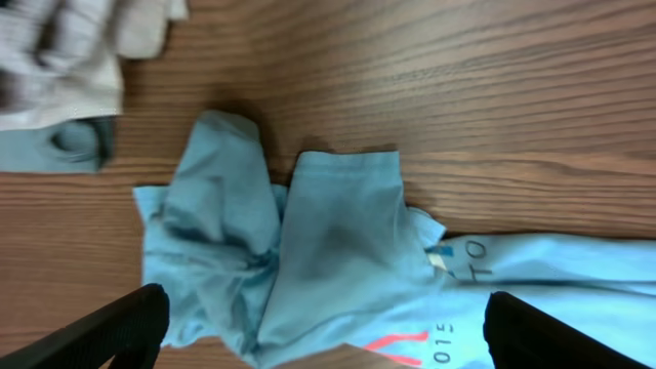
what's the in-plane offset to the beige cloth @ (67, 37) from the tool tip's line
I need it in cm. No need to be exact.
Answer:
left: 12 cm and up: 7 cm
How far does the camera sit from the blue cloth @ (294, 271) in cm? No need to be exact.
Answer:
22 cm
Which side would I find the blue cloth @ (294, 271) on relative to my fingers, left or right?
Answer:
left
Along the gripper's axis, how far is the beige cloth @ (67, 37) ahead of the jaws in cm? No need to be exact.
Answer:
10 cm
